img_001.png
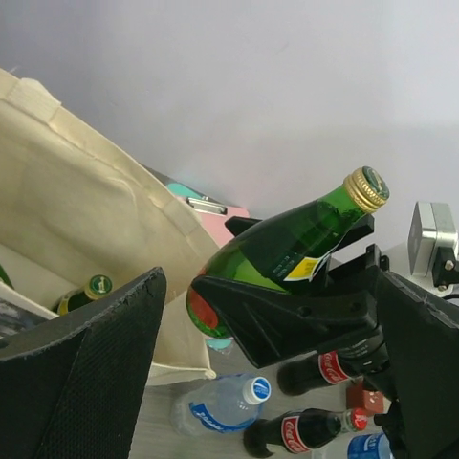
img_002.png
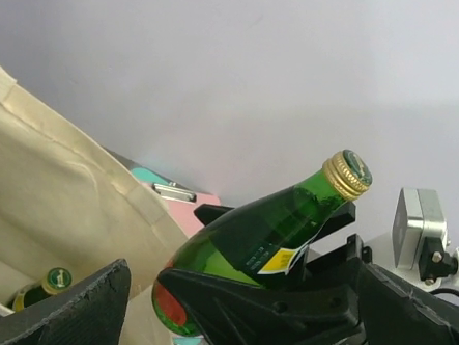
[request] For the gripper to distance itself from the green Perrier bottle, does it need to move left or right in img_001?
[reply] right
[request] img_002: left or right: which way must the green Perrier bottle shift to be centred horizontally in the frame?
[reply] right
